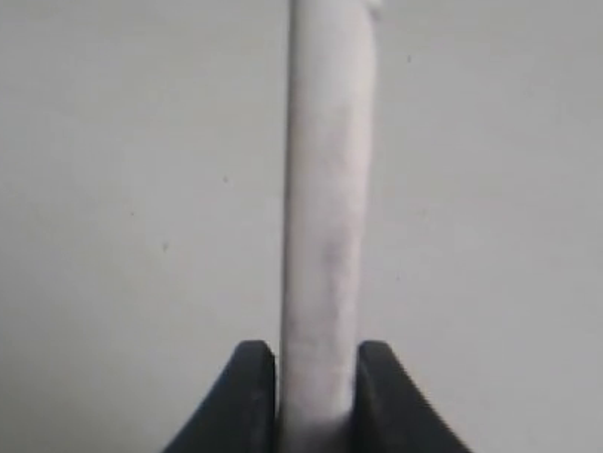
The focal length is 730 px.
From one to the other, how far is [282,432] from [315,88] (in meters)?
0.046

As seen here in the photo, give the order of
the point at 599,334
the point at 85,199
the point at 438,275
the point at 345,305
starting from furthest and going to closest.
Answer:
the point at 85,199 > the point at 438,275 > the point at 599,334 > the point at 345,305

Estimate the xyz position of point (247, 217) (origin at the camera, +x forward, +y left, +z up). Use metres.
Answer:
(0.323, 0.024, 0.004)

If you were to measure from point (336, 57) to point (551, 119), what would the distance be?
0.864ft

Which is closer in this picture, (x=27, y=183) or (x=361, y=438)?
(x=361, y=438)

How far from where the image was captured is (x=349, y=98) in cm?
8.2

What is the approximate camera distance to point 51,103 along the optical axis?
0.410 metres

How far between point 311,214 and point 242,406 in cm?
2.7

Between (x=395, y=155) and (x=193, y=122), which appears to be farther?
(x=193, y=122)

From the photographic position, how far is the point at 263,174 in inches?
13.30

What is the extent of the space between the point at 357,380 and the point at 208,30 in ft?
1.154

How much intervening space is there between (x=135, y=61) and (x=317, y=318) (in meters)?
0.356

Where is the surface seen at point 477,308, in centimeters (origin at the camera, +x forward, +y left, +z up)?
(27.0, -6.5, -3.0)

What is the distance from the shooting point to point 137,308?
0.305 meters

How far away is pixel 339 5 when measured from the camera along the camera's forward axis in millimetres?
78

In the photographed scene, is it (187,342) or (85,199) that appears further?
(85,199)

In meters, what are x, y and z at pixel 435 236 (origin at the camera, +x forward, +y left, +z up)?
(0.294, -0.054, -0.004)

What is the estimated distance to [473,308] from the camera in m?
0.270

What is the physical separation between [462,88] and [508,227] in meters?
0.087

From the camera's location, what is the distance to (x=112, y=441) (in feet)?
0.884

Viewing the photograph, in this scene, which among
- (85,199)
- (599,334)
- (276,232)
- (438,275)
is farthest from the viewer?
(85,199)

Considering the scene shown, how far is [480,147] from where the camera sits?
1.044 ft

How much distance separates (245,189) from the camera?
334 millimetres
